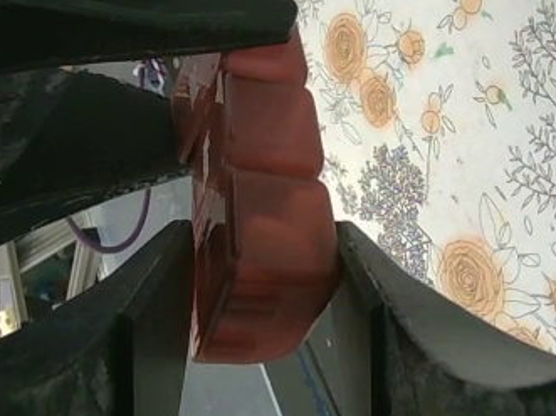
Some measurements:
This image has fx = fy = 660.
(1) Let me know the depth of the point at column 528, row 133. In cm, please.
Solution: Around 27.0 cm.
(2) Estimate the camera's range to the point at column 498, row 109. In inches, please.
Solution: Around 11.1 in.
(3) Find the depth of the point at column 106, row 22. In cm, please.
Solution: Around 12.6 cm.
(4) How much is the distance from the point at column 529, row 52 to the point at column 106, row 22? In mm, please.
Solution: Around 194 mm.
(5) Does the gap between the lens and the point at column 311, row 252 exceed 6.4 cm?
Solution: Yes.
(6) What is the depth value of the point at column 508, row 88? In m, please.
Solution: Around 0.275 m.
